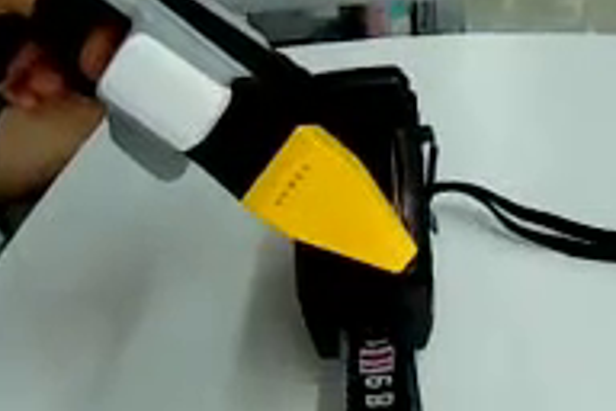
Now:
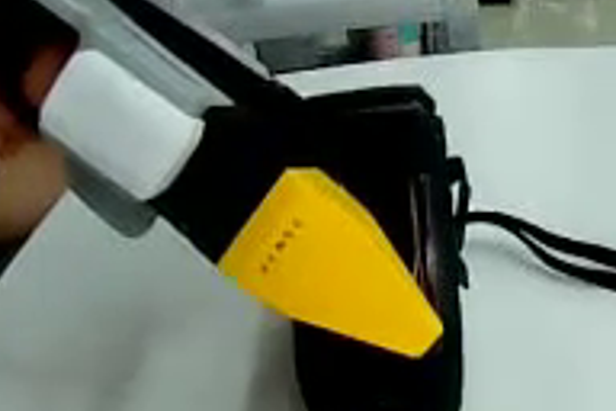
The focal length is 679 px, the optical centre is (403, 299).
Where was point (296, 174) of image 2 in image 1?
[305, 130]
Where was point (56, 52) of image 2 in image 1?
[109, 34]
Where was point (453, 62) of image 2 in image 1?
[442, 44]
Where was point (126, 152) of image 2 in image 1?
[169, 113]
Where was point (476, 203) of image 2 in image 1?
[447, 170]
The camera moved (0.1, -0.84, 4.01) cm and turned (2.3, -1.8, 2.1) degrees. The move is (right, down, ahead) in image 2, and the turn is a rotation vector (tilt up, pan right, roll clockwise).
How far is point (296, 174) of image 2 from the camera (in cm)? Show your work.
Same point in image 1: (305, 130)
Lens distortion: small
Corrected for the turn = (305, 130) rotated by (-2.3, 1.8, -2.1) degrees = (322, 163)
Disparity in x = 322 - 296 = 26 px
Pixels from centre = 322 - 403 = -81 px
Depth = (focal length * move right - pixels from centre * move ahead) / disparity = (679 * 0.1 - (-81) * 4.01) / 26 = (67.9 - (-324.81)) / 26 = 392.71 / 26 = 15.1 cm
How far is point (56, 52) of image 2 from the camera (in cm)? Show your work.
Same point in image 1: (109, 34)
Lens distortion: too large to triangulate
Depth ~ 13.8 cm
